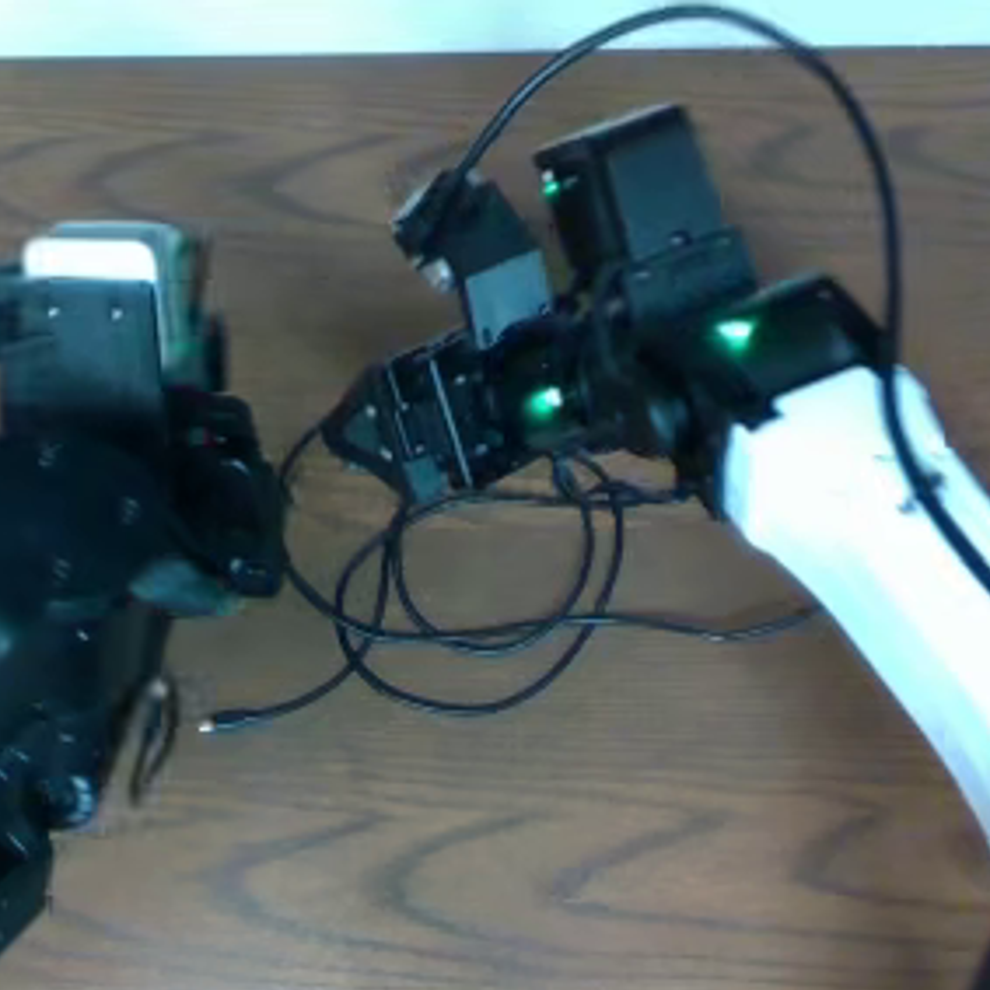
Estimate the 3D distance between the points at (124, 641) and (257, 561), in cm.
11.7
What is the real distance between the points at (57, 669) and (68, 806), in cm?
7.2
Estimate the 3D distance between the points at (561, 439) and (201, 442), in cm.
24.8
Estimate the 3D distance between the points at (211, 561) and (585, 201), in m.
0.222
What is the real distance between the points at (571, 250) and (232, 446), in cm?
21.9
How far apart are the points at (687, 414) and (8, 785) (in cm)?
29.1
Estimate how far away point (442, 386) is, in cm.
68.9
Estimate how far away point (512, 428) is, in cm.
70.0
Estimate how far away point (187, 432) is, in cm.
49.3
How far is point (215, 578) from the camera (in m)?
0.531
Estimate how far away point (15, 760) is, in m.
0.408
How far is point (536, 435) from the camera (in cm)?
69.5
